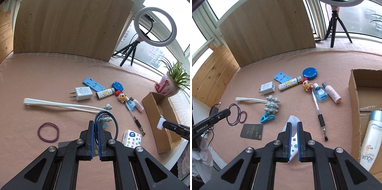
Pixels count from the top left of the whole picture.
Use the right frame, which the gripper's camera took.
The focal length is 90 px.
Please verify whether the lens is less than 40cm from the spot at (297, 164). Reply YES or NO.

YES

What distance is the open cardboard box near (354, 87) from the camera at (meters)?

0.150m from the camera.

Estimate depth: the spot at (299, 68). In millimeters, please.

Maybe 332mm.

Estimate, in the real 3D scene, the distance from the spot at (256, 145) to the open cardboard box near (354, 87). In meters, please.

Roughly 0.297m.

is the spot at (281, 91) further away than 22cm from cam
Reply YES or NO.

YES

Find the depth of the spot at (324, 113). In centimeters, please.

About 20.7cm from the camera.

